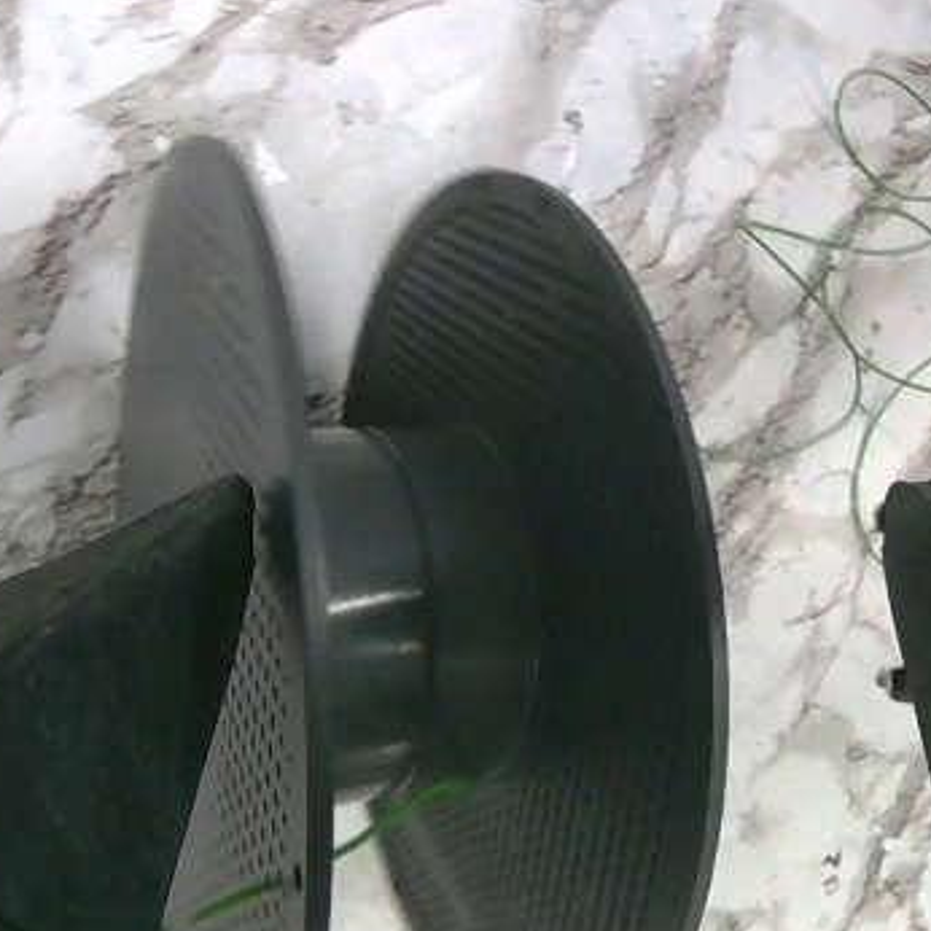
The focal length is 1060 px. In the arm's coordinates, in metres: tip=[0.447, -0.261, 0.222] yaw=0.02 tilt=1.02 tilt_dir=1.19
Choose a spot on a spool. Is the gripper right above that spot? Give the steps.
Spool: pixel (488, 606)
Going straight down, the gripper lands at: (240, 449)
Gap right in the picture ≈ 0.011 m
Gap up in the picture ≈ -0.024 m
Picture right, in the arm's axes = (cos(yaw), sin(yaw)) = (cos(0.02), sin(0.02)) = (1.000, 0.020)
Picture up, in the arm's axes = (-sin(yaw), cos(yaw)) = (-0.020, 1.000)
Move = gap right * picture right + gap up * picture up = 0.011 * (1.000, 0.020) + (-0.024) * (-0.020, 1.000) = (0.011, -0.024) m
Goal = tip + move = (0.447, -0.261) + (0.011, -0.024) = (0.458, -0.285) m
Distance to move = sqrt(0.011^2 + (-0.024)^2) = 0.026 m
Lined up (within 0.02 m)? 0.026 >= 0.02, so no
